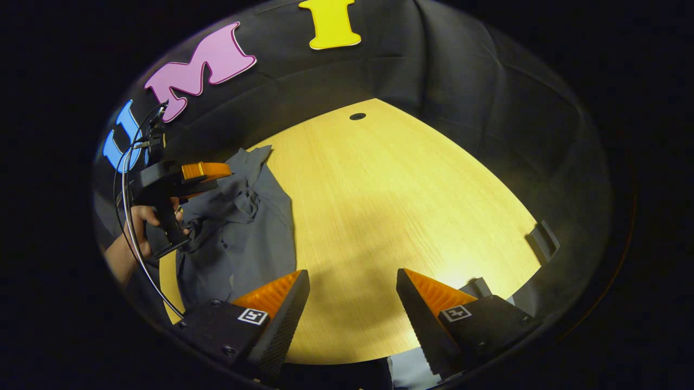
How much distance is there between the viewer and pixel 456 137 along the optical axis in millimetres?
554

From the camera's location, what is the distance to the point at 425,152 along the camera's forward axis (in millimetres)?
330

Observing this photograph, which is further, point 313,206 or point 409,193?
point 313,206

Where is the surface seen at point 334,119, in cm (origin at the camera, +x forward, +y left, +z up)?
(53.5, 4.5, 30.8)

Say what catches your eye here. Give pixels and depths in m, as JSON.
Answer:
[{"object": "table", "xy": [379, 179], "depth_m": 0.316}]

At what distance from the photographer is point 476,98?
14.80 inches

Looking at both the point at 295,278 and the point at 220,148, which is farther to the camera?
the point at 220,148

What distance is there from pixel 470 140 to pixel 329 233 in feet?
2.113

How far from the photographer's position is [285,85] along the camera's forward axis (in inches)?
16.24

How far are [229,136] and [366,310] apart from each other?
2.244ft

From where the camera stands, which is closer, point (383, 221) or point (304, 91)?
point (383, 221)

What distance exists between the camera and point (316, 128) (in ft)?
1.730

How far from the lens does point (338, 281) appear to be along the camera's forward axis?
217mm

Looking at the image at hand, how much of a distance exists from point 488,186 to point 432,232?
0.509 feet

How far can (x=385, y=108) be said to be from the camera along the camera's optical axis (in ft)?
1.679

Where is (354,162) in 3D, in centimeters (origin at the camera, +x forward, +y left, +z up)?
(36.3, -1.5, 9.0)

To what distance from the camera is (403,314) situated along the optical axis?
0.165 metres

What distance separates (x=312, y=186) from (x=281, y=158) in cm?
19.1
